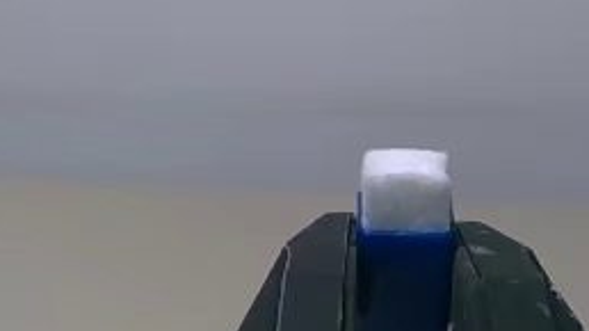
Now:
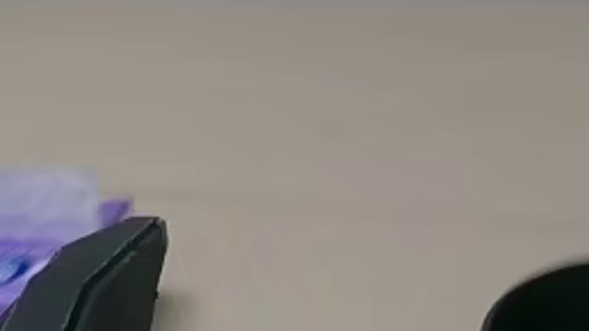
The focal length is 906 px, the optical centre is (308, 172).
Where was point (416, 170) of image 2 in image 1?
out of view
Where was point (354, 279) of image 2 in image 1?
out of view
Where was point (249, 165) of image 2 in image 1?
out of view
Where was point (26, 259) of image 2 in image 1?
out of view
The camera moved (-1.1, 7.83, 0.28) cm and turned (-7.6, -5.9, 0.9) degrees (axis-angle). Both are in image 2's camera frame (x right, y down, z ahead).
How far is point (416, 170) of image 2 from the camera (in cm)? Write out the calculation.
Same point in image 1: out of view, so can't triangulate
Estimated depth ~ 57.6 cm
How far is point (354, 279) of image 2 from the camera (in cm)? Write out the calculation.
Same point in image 1: out of view, so can't triangulate
Estimated depth ~ 44.6 cm
